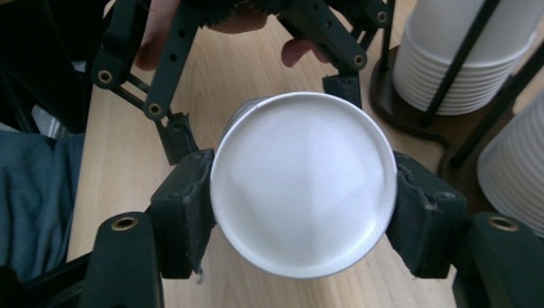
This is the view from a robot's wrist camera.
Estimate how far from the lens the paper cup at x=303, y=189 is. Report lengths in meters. 0.084 m.
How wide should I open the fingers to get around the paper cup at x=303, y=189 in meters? 0.055 m.
